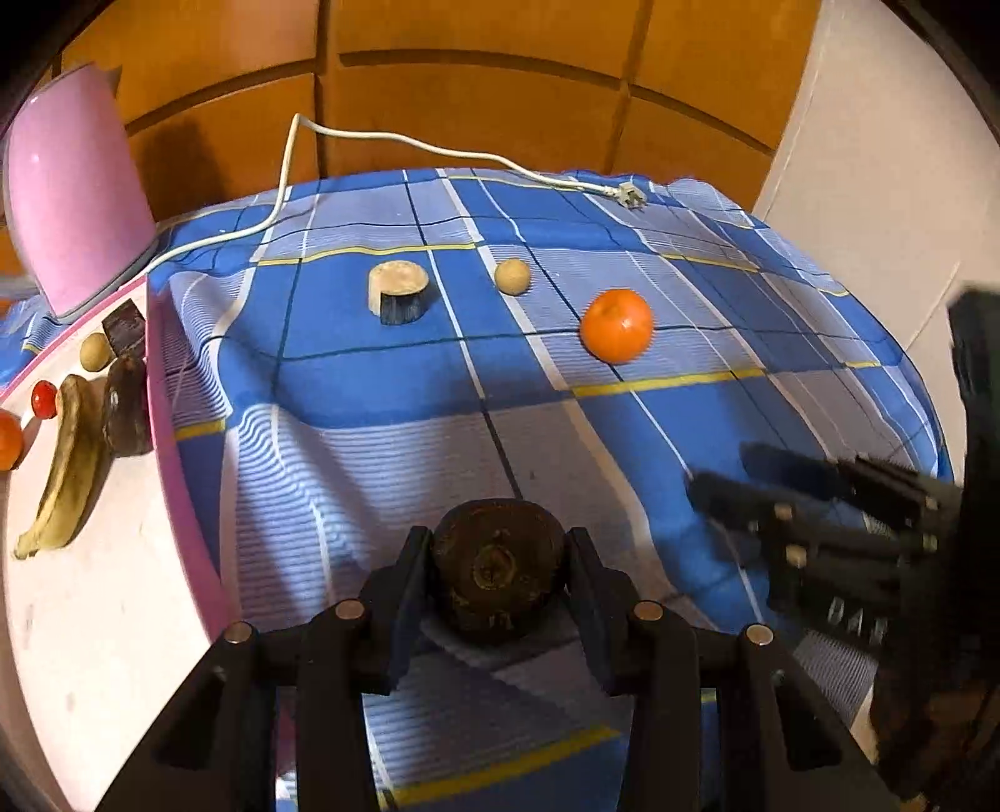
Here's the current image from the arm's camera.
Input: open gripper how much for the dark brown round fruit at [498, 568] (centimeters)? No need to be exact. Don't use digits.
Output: four centimetres
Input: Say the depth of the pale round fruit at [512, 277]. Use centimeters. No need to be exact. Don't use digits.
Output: twenty-two centimetres
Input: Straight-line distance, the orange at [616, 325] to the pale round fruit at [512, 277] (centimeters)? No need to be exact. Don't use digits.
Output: seven centimetres
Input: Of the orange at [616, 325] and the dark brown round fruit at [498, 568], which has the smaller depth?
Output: the dark brown round fruit
